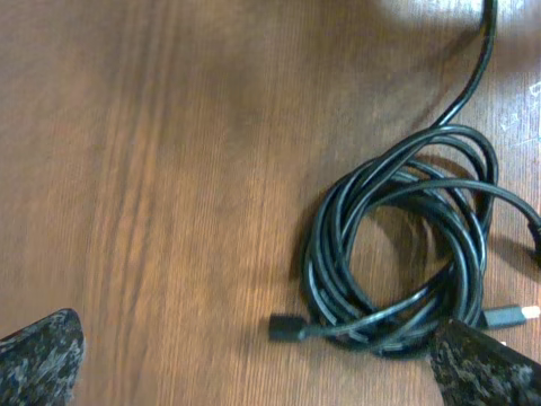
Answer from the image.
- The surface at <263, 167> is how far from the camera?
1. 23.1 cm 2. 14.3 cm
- 1. 23.1 cm
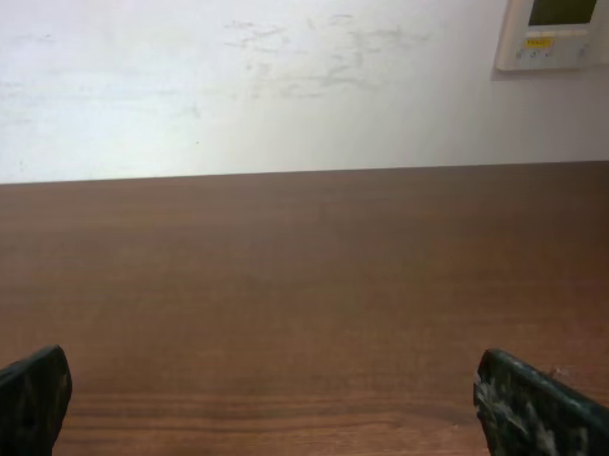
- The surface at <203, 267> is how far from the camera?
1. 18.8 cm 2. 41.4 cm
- 2. 41.4 cm
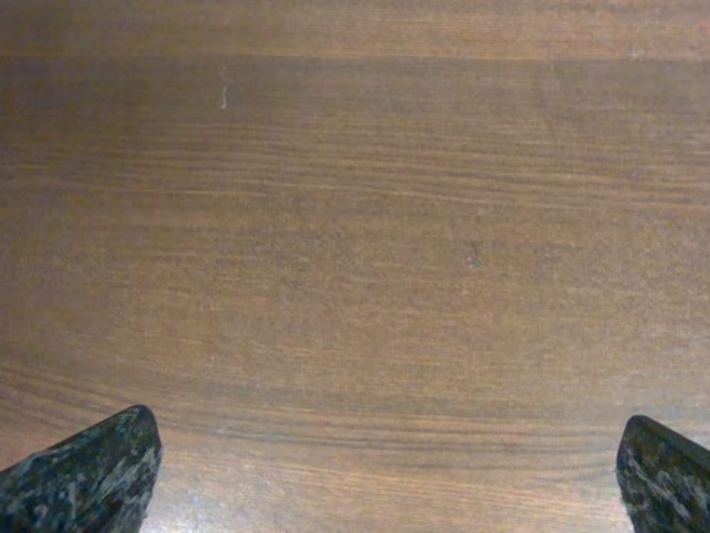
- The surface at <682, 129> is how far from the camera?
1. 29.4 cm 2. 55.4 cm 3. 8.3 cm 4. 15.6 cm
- 1. 29.4 cm
